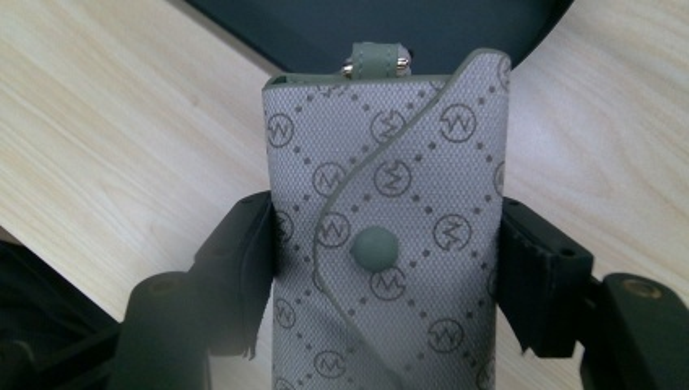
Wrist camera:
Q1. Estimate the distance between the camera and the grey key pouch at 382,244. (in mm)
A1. 77 millimetres

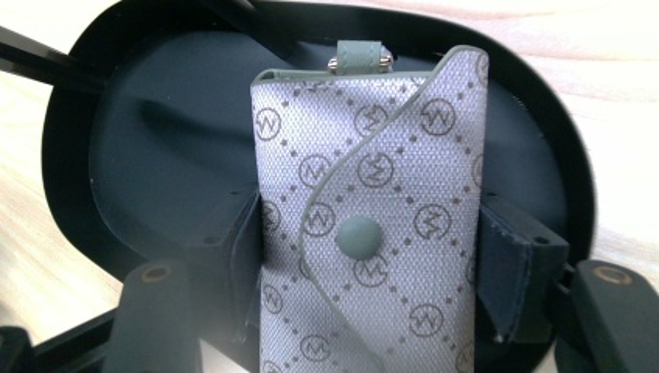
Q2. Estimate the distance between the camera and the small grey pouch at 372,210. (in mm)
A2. 80 millimetres

